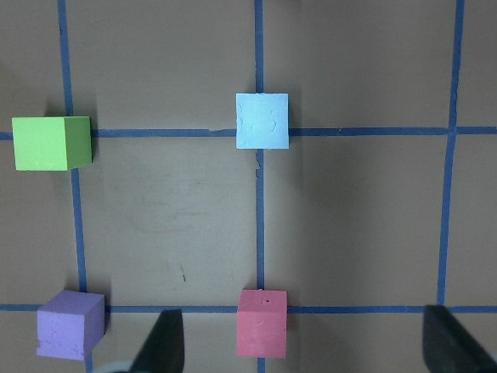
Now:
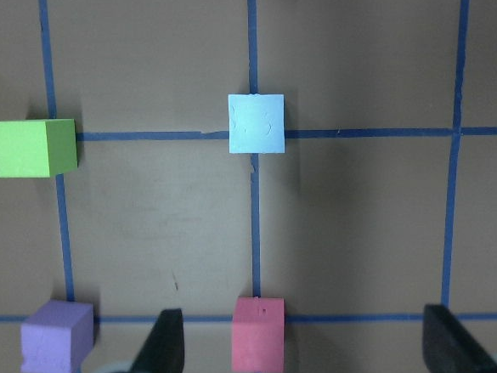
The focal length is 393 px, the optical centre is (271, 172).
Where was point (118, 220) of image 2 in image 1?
[129, 213]
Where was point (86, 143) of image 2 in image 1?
[100, 139]
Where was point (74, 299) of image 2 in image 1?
[86, 289]
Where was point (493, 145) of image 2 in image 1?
[487, 144]
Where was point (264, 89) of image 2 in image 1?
[270, 89]
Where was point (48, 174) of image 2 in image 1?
[65, 168]
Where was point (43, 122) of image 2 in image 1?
[62, 119]
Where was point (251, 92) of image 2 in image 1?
[258, 91]
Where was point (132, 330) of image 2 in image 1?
[140, 319]
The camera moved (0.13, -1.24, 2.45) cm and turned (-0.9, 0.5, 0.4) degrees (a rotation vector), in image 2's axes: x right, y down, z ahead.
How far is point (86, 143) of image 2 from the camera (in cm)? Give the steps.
Match in image 1: (100, 139)
Lens distortion: small
With the camera's turn undone = (100, 139) rotated by (0.9, -0.5, -0.4) degrees = (95, 134)
Parallax in x = 95 − 86 = 9 px, too small to triangulate
Estimated depth ≈ 47.6 cm
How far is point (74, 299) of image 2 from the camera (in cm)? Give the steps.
Match in image 1: (86, 289)
Lens distortion: small
With the camera's turn undone = (86, 289) rotated by (0.9, -0.5, -0.4) degrees = (83, 284)
Parallax in y = 284 − 299 = -15 px
Pixels from centre = 284 − 172 = 112 px
Depth = (focal length × move down − pixels from centre × move ahead) / parallax = (393 × (-1.24) − 112 × 2.45) / (-15) = (-487.32 − 274.4) / (-15) = -761.72 / (-15) = 50.8 cm
